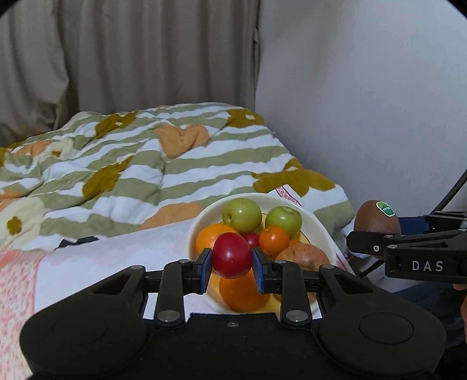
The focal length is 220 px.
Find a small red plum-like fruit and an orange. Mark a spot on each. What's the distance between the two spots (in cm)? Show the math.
Small red plum-like fruit: pixel (231, 255), depth: about 14.0 cm
Orange: pixel (242, 292), depth: about 21.9 cm
Gap in the image plane: about 6.2 cm
Depth gap = 21.9 - 14.0 = 7.9 cm
Straight-line distance = sqrt(gap in the image plane^2 + depth gap^2) = sqrt(6.2^2 + 7.9^2) = 10.0 cm
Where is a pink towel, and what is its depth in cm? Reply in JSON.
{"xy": [102, 260], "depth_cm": 26.8}
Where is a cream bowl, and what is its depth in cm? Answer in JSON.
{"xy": [318, 225], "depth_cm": 30.7}
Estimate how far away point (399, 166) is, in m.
0.532
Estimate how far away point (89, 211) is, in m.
0.558
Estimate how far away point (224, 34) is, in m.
1.004
